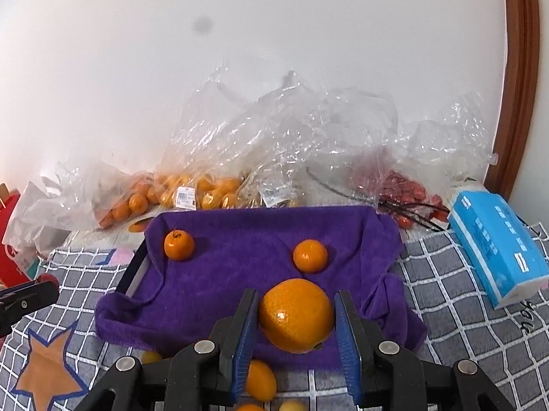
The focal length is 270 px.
Could you estimate how far the blue tissue pack is from the camera? 239 millimetres
how wide the large orange is? 32 millimetres
Which of the towel and the large orange is at the greater distance from the camera? The towel
